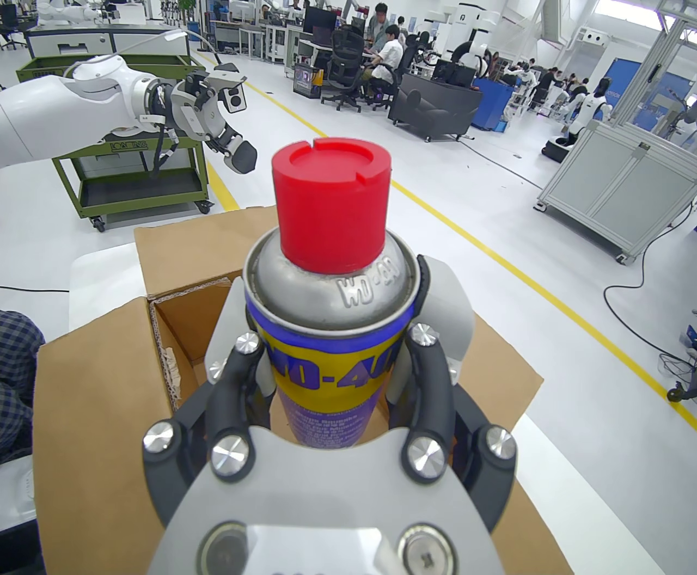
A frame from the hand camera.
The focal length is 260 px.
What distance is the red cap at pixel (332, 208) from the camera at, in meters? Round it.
0.06
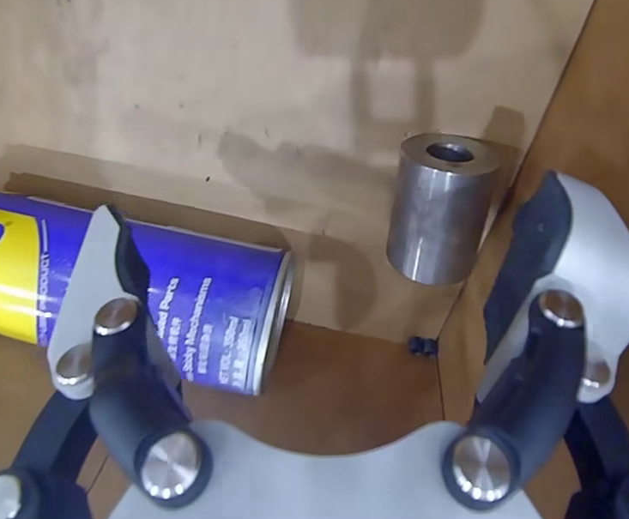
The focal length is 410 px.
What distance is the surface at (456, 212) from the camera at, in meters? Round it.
0.15
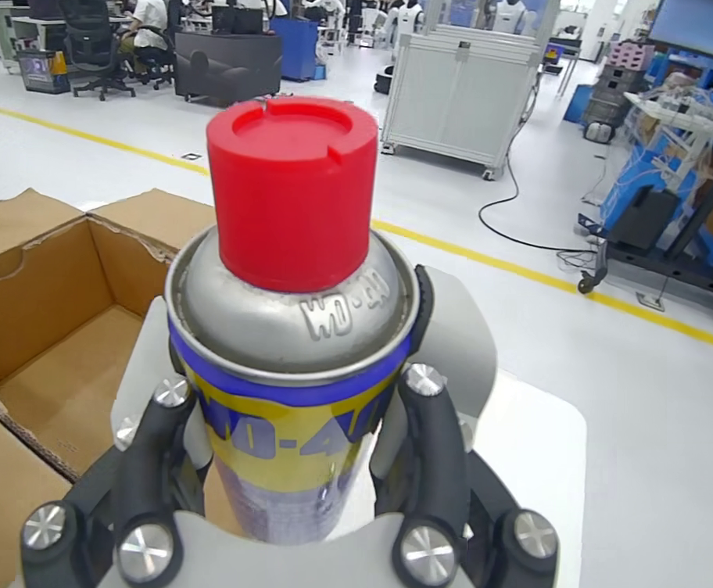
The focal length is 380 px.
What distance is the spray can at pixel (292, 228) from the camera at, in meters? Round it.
0.07
